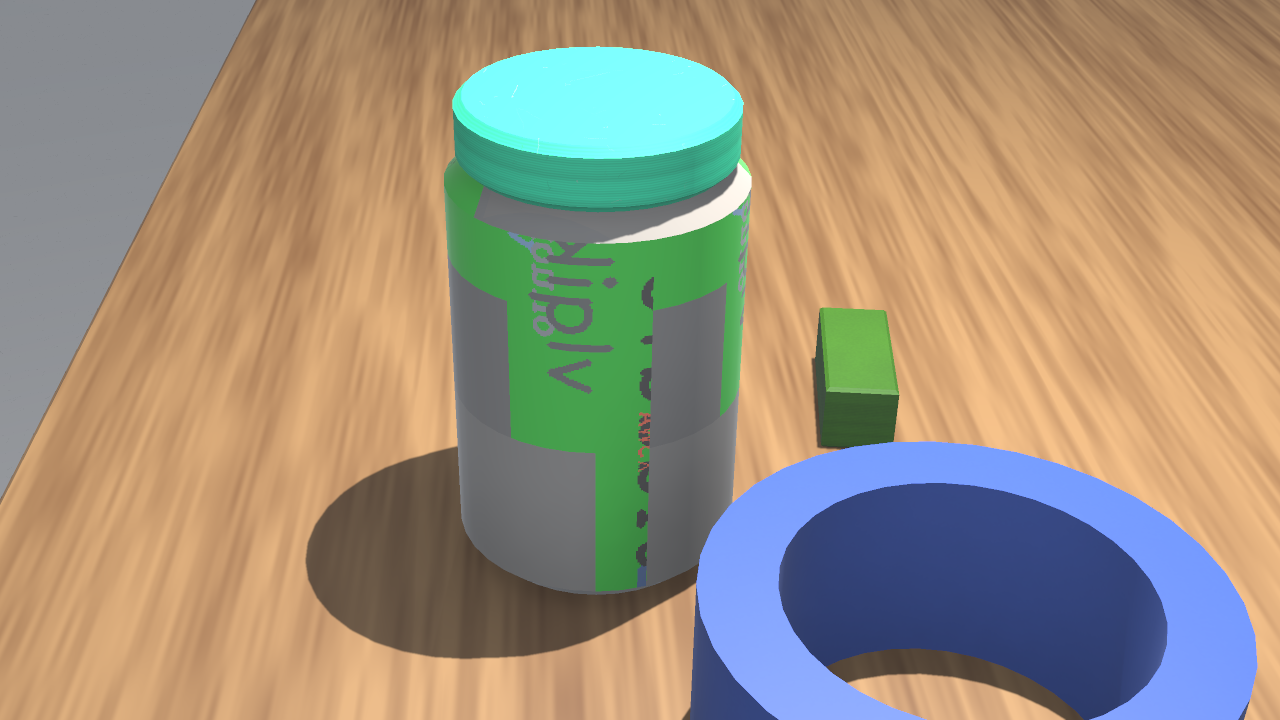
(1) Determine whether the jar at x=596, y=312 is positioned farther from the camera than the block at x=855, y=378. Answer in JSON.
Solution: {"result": false}
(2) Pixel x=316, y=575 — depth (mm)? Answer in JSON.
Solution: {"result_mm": 378}
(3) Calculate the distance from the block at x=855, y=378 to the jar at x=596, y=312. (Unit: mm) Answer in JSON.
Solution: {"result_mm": 122}
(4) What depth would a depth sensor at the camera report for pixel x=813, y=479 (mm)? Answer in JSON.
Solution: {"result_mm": 335}
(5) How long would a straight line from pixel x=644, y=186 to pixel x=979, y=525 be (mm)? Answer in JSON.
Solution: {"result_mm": 107}
